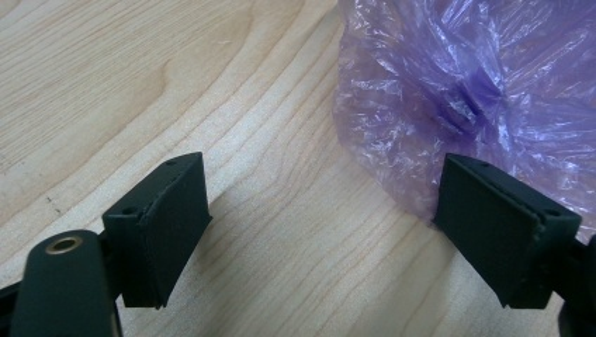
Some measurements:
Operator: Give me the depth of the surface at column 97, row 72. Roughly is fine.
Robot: 13 centimeters
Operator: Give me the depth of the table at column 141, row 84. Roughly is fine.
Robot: 13 centimeters
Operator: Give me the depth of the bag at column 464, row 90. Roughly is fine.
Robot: 11 centimeters
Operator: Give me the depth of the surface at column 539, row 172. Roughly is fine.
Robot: 10 centimeters
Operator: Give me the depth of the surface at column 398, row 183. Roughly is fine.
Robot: 10 centimeters
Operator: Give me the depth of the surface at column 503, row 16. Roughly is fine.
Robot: 13 centimeters
